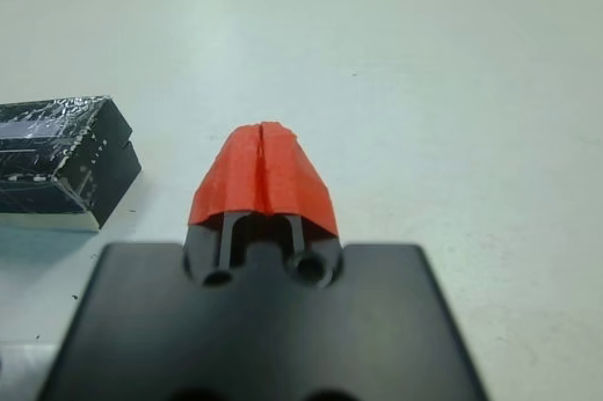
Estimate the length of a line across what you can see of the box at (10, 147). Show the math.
Actual size ≈ 6.3 cm
Opposite edges: (10, 103), (10, 224)
Apparent size = 224 - 103 = 121 px
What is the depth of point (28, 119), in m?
0.170
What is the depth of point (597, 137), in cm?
18.8
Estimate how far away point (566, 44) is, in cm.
29.3
